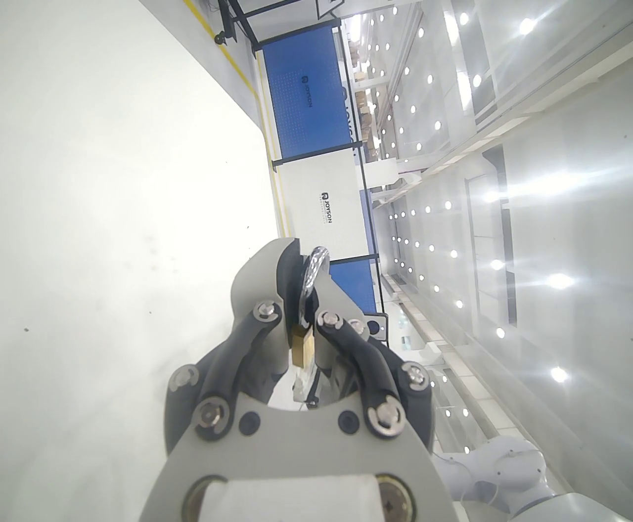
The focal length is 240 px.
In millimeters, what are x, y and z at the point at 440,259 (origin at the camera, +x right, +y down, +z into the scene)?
(3477, -23, 6096)

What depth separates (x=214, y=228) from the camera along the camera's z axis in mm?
366

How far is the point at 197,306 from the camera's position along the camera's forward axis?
0.302 meters

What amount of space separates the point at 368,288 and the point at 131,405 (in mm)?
2956

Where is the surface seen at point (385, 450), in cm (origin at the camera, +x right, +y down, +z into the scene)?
(1.9, 4.6, 5.5)

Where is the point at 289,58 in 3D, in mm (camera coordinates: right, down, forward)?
(-220, -2402, 2699)

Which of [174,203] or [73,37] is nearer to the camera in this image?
[73,37]

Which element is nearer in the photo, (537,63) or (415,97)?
(537,63)

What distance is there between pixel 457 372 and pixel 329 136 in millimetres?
5830

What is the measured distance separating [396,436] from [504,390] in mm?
6485

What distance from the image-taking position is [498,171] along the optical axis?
4103 mm

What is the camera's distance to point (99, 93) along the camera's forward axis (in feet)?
0.637

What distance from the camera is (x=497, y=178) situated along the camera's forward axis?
4.154 meters

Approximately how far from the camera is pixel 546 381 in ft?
11.960

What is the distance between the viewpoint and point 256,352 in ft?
0.259

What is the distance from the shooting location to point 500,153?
13.229ft

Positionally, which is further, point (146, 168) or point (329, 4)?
point (329, 4)

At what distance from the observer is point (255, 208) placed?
0.554 m

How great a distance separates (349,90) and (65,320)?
3303 millimetres

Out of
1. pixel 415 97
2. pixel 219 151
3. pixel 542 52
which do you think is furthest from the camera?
pixel 415 97

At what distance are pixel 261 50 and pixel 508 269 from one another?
526.1 centimetres

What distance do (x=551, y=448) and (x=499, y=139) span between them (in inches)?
211.56

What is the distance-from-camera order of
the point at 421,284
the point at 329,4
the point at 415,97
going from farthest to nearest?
the point at 421,284, the point at 415,97, the point at 329,4
